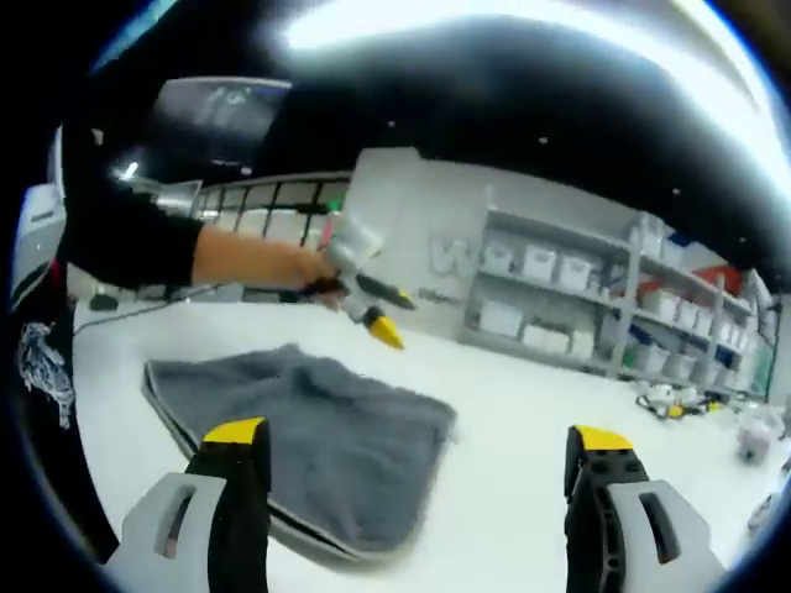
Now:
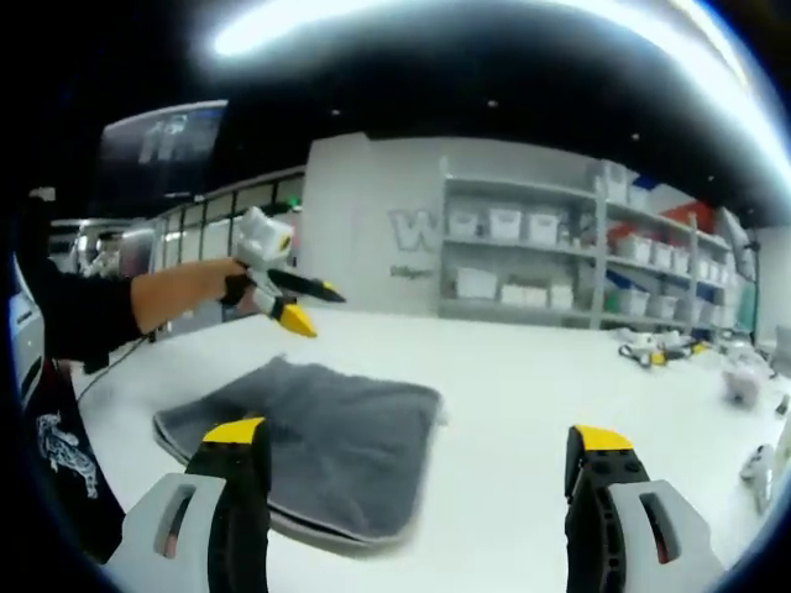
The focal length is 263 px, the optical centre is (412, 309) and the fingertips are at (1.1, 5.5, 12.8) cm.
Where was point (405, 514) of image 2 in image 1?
[405, 529]
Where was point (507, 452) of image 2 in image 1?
[519, 480]
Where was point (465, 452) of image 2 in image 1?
[475, 473]
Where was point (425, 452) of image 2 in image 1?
[433, 467]
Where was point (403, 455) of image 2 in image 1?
[409, 465]
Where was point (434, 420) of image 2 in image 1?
[446, 436]
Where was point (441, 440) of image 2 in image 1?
[451, 457]
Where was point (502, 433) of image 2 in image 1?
[516, 460]
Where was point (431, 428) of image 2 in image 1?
[442, 443]
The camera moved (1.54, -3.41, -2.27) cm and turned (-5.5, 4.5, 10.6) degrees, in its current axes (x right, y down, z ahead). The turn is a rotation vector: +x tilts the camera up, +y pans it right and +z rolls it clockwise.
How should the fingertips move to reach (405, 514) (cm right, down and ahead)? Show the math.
In image 1: (405, 529)
Lens distortion: too large to triangulate
Estimated depth: about 18.7 cm
Right of the camera: about -0.6 cm
Down from the camera: about 18.8 cm
Offset = (right, down, depth) - fingertips = (-0.6, 18.8, 18.7) - (1.1, 5.5, 12.8) = (-1.7, 13.3, 5.9) cm
If I closed now, would that point be between the fingertips? no
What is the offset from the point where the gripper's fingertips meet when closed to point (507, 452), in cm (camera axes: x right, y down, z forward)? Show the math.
In image 1: (519, 480)
Lens distortion: too large to triangulate
Estimated depth: about 28.5 cm
Right of the camera: about 12.2 cm
Down from the camera: about 18.4 cm
Offset = (right, down, depth) - fingertips = (12.2, 18.4, 28.5) - (1.1, 5.5, 12.8) = (11.1, 12.9, 15.7) cm
If I closed now, would that point be between the fingertips? no
